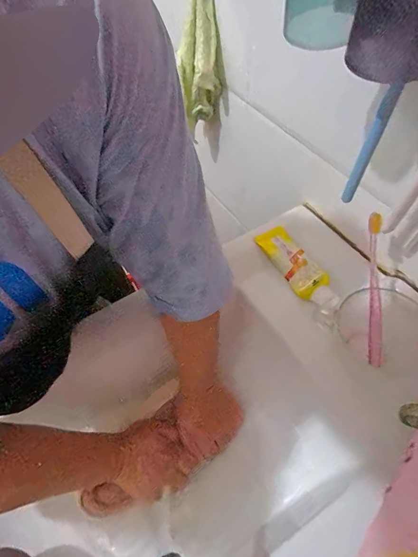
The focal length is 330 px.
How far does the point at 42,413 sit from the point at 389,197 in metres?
0.488

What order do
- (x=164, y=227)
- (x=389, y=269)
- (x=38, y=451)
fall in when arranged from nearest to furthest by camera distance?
(x=164, y=227)
(x=38, y=451)
(x=389, y=269)

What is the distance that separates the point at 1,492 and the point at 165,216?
31.6 cm

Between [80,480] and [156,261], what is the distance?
283 millimetres

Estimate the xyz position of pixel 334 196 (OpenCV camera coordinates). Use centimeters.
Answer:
(18.9, -12.3, 49.5)

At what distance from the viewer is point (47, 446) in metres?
0.374

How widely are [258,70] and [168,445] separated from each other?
1.853ft

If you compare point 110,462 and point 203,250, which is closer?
point 203,250

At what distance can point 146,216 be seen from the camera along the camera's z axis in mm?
268

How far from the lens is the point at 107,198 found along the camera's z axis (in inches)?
9.54

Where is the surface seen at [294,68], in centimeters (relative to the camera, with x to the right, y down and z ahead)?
(11.7, -28.8, 45.0)

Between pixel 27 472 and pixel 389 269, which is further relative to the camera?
pixel 389 269

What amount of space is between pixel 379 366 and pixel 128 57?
40.0cm

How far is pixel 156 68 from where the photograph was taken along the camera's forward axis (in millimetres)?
206

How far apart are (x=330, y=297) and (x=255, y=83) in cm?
35.3

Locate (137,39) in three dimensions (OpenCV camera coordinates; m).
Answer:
(-0.041, -0.139, 0.191)

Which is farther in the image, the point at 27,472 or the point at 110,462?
the point at 110,462

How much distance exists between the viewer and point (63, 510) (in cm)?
44.1

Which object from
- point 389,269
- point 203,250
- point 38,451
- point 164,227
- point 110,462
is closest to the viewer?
point 164,227

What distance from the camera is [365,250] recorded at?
1.586ft

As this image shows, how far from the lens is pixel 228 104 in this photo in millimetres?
615

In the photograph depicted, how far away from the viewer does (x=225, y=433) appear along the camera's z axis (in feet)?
1.503

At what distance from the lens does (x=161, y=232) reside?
0.943ft
